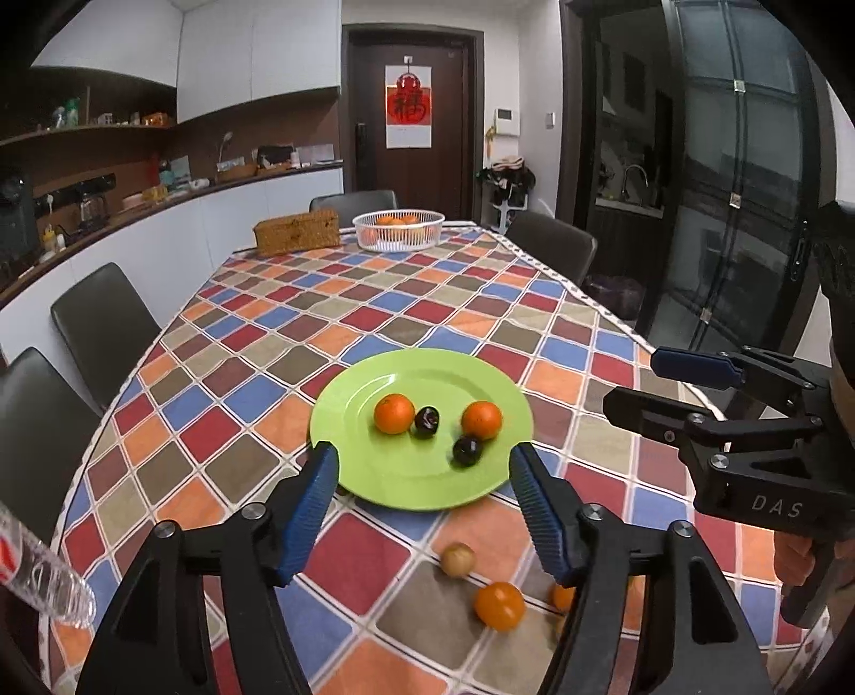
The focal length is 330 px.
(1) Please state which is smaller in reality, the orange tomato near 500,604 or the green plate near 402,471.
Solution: the orange tomato
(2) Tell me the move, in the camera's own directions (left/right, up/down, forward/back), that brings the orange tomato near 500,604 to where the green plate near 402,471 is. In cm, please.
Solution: left: 6.8 centimetres; up: 5.7 centimetres; forward: 11.7 centimetres
